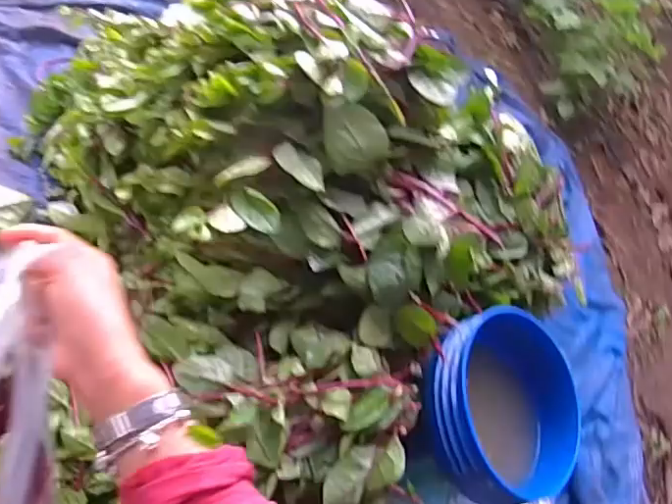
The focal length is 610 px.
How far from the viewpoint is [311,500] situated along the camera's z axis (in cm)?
72.8

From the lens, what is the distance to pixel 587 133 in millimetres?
2190

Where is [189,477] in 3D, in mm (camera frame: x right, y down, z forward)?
(-75, 123, 305)

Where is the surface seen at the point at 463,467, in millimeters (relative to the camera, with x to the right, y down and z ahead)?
(198, 293, 815)

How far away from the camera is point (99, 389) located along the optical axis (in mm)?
328

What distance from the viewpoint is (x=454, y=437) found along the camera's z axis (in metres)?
0.82

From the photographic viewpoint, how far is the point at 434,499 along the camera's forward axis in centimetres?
86.4

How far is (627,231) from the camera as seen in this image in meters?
2.04

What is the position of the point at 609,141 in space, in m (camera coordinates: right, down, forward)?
(1.191, -0.464, 2.338)

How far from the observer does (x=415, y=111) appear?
34.47 inches

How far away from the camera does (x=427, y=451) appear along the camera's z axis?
2.807 ft

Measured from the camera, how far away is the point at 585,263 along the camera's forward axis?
1.81 meters
